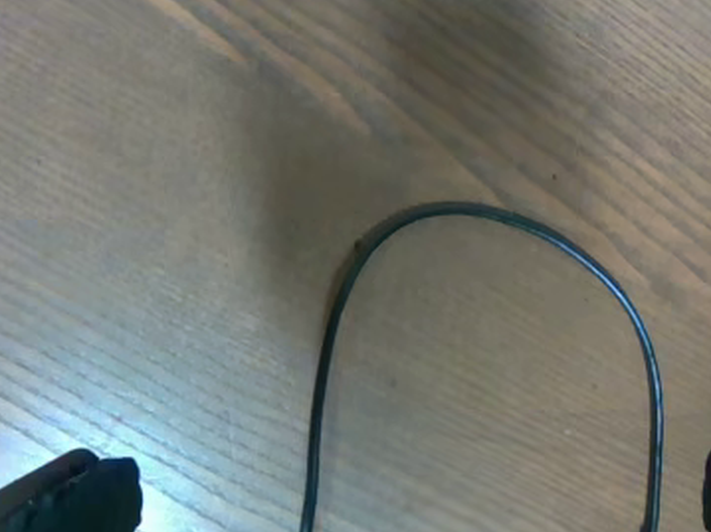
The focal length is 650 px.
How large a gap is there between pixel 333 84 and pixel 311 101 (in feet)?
0.045

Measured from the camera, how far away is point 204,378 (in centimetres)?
27.7

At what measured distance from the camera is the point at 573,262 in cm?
31.0

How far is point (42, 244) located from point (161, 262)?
4.6 centimetres

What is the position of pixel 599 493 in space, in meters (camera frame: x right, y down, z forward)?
(0.118, 0.110, 0.300)

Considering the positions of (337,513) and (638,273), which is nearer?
(337,513)

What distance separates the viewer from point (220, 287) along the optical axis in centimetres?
28.2

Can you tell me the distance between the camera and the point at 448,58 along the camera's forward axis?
1.014 ft

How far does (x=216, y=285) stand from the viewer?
0.925ft

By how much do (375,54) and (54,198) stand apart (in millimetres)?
153

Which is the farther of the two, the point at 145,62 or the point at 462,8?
the point at 462,8

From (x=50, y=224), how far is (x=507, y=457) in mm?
223

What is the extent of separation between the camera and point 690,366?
0.315 metres

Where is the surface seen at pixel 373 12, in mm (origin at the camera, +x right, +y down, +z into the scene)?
(9, -121, 306)

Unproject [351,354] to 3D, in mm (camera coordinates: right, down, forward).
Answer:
(-1, 40, 288)

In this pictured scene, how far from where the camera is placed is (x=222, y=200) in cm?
28.6

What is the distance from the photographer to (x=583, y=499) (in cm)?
29.9

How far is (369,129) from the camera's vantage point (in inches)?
11.79

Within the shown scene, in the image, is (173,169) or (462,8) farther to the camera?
(462,8)

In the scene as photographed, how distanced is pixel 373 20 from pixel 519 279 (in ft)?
0.467

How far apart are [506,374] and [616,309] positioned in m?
0.068
